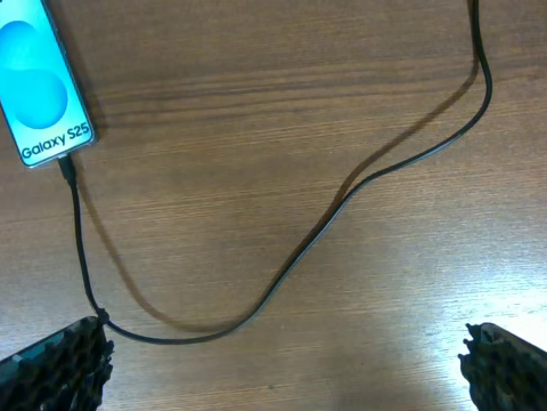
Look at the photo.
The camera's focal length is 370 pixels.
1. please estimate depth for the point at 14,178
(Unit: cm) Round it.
About 33 cm.
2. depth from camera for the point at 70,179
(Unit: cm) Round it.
About 33 cm.
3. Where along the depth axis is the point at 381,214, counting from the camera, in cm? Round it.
About 31 cm.
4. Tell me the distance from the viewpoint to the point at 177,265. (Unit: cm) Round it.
About 32 cm.
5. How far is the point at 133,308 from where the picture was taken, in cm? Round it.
About 32 cm.
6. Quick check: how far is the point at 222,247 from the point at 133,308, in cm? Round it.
About 10 cm.
